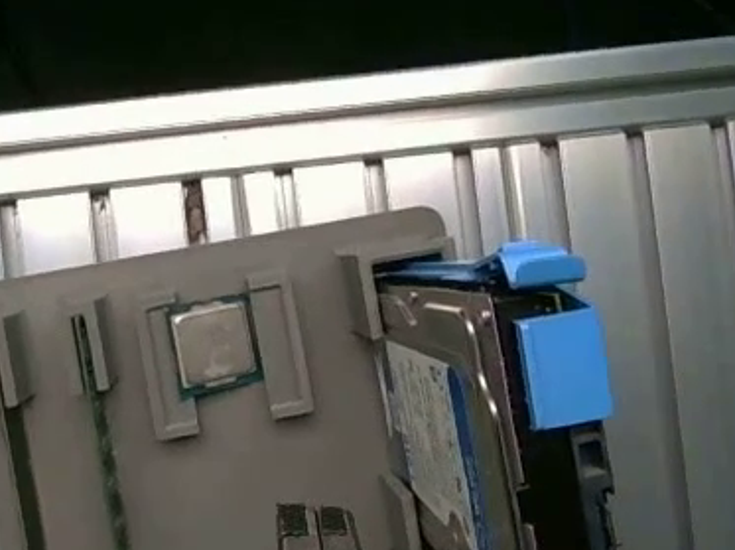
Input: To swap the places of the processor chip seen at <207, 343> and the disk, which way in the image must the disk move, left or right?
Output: Left
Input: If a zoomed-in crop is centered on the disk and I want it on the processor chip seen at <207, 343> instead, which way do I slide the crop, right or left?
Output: Left
